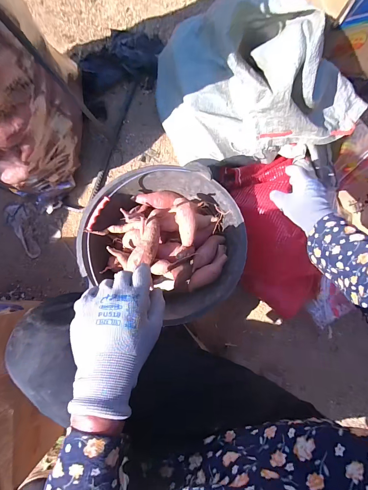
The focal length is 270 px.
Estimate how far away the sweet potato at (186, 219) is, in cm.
52.0
